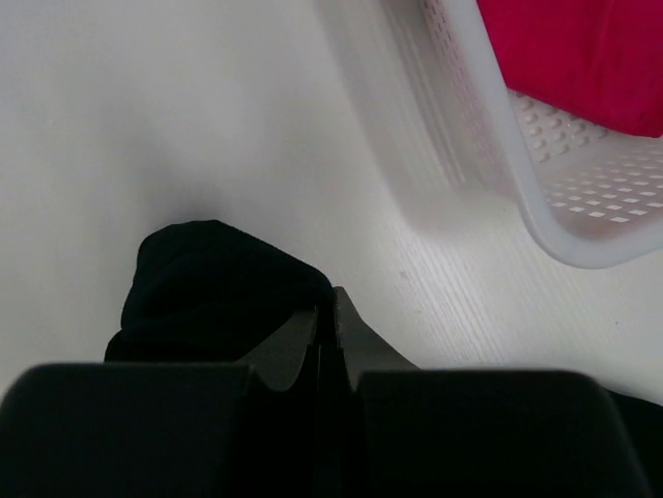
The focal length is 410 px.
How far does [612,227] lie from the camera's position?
0.193 meters

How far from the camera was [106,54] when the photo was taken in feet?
0.839

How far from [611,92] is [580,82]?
0.023 m

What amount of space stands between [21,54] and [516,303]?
14.43 inches

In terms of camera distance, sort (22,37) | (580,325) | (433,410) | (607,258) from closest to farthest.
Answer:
(433,410) < (607,258) < (22,37) < (580,325)

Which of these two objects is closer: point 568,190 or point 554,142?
point 568,190

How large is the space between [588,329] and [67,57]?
0.402 metres

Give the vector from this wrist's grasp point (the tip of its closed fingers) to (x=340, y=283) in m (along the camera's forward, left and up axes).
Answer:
(0.129, -0.008, -0.006)

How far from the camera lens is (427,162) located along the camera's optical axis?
0.911 ft

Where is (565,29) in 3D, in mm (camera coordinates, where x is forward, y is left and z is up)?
(237, -137, 129)

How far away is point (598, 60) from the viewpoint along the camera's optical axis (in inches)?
9.92

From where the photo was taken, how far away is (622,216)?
0.661 ft

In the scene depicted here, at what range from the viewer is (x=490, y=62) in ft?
0.563

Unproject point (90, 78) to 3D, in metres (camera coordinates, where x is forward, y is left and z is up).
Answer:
(0.256, 0.155, 0.108)

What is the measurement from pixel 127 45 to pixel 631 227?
30.4 cm

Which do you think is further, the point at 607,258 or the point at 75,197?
the point at 75,197

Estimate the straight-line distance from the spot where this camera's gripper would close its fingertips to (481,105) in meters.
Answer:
0.109

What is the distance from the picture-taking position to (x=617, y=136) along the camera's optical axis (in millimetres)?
285

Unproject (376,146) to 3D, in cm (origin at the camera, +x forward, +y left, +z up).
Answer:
(27.4, -2.9, 6.9)

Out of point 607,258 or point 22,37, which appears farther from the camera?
point 22,37

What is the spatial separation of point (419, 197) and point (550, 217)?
10.9 centimetres

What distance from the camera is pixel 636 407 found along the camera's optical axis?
11.88 inches

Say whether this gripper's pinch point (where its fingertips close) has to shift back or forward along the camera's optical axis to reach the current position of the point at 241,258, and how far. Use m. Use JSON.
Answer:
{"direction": "forward", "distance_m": 0.025}

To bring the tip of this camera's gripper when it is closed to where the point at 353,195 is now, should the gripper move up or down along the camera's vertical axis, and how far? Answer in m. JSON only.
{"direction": "up", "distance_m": 0.054}

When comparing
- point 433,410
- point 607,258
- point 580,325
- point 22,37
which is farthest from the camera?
point 580,325

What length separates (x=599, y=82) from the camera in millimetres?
259
